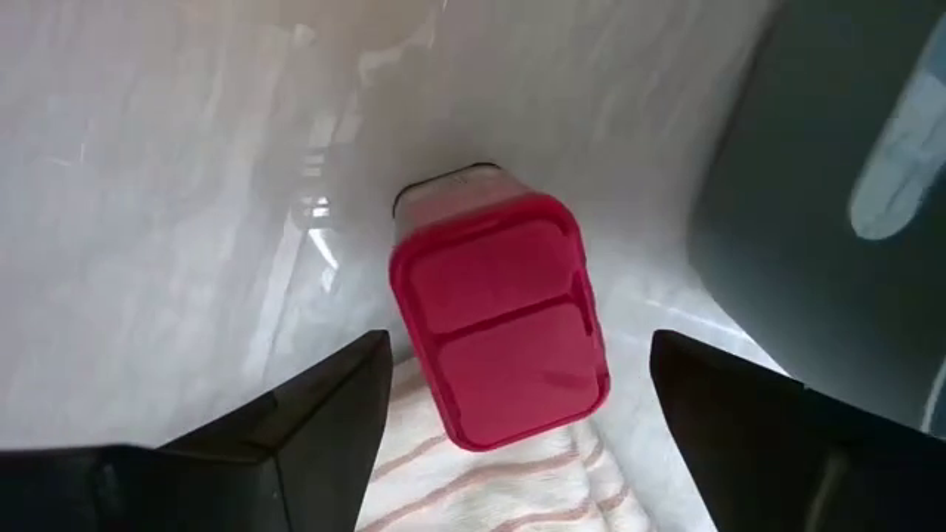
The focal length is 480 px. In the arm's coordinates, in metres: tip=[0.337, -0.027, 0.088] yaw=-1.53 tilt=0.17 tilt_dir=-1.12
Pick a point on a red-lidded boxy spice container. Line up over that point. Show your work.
Red-lidded boxy spice container: at (500, 319)
Spot straight below the gripper: (521, 336)
Offset right in the picture ≈ -0.006 m
Offset up in the picture ≈ 0.004 m
Picture right, in the arm's axes = (cos(yaw), sin(yaw)) = (cos(-1.53), sin(-1.53)) = (0.041, -0.999)
Picture up, in the arm's axes = (-sin(yaw), cos(yaw)) = (0.999, 0.041)
Move = offset right * picture right + offset up * picture up = -0.006 * (0.041, -0.999) + 0.004 * (0.999, 0.041) = (0.004, 0.006) m
Goal = tip + move = (0.337, -0.027) + (0.004, 0.006) = (0.341, -0.021) m
Distance to move = sqrt(0.004^2 + 0.006^2) = 0.007 m
Lined up already (within 0.02 m)? 0.007 < 0.02, so yes
